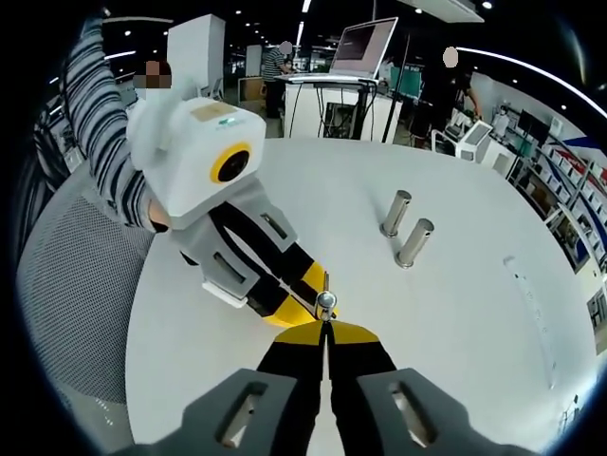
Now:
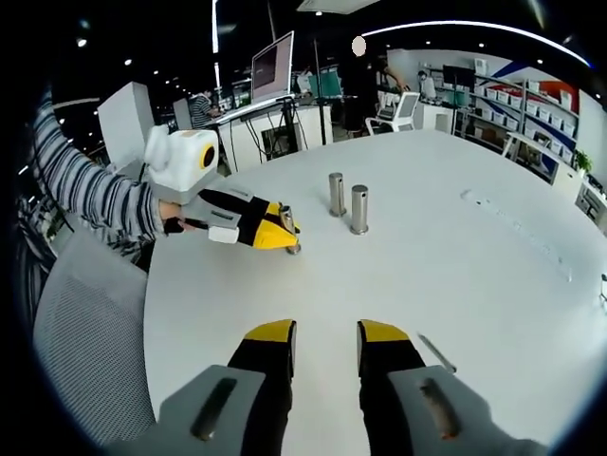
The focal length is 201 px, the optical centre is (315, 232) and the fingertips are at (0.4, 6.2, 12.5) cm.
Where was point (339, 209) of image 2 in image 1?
[391, 229]
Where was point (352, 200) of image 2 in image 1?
[412, 231]
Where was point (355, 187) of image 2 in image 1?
[422, 220]
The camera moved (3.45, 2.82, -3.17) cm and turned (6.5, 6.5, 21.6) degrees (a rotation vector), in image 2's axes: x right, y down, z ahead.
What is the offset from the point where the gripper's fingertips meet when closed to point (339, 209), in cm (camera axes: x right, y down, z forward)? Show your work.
Same point in image 1: (391, 229)
Lens distortion: too large to triangulate
Depth by eye ≈ 29.6 cm
Right of the camera = (x - centre x) × depth / focal length = (339 - 315) × 29.6 / 201 = 3.5 cm
Down from the camera = (y - centre y) × depth / focal length = (209 - 232) × 29.6 / 201 = -3.4 cm
From the fingertips = (right, down, depth) - fingertips = (3.5, -3.4, 29.6) - (0.4, 6.2, 12.5) = (3.1, -9.6, 17.1) cm
Would closing now pinch that exact spot? no
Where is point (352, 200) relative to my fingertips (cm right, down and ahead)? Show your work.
Same point in image 1: (412, 231)
Lens distortion: too large to triangulate
Depth by eye ≈ 24.6 cm
Right of the camera = (x - centre x) × depth / focal length = (352 - 315) × 24.6 / 201 = 4.5 cm
Down from the camera = (y - centre y) × depth / focal length = (200 - 232) × 24.6 / 201 = -3.9 cm
From the fingertips = (right, down, depth) - fingertips = (4.5, -3.9, 24.6) - (0.4, 6.2, 12.5) = (4.1, -10.1, 12.1) cm
Would closing now pinch that exact spot? no
